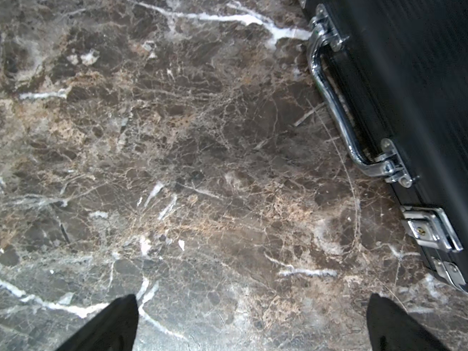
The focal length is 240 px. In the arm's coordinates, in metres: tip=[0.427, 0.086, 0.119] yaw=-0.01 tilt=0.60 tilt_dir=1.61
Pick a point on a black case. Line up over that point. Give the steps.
Black case: at (465, 80)
Where the gripper would land: (254, 252)
Offset right in the image: about 0.129 m
Offset up in the image: about 0.108 m
Image right, in the arm's axes = (cos(yaw), sin(yaw)) = (cos(-0.01), sin(-0.01)) = (1.000, -0.010)
Image up, in the arm's axes = (-sin(yaw), cos(yaw)) = (0.010, 1.000)
Move = offset right * image right + offset up * image up = 0.129 * (1.000, -0.010) + 0.108 * (0.010, 1.000) = (0.130, 0.107) m
Goal = tip + move = (0.427, 0.086) + (0.130, 0.107) = (0.557, 0.193) m
Length of the move = sqrt(0.130^2 + 0.107^2) = 0.168 m
Lined up before moving (within 0.02 m)? 0.168 >= 0.02, so no
